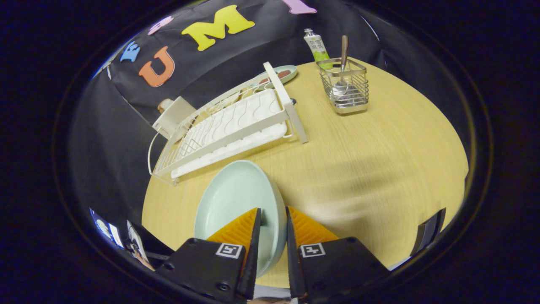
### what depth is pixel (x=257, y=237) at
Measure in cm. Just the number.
8.9

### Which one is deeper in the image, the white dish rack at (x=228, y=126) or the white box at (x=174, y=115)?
white box

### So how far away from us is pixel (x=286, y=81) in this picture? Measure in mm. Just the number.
429

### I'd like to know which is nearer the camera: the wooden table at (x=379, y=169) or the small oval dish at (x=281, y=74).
wooden table

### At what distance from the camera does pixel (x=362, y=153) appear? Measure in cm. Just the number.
18.4

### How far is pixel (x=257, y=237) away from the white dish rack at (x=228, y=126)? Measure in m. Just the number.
0.354

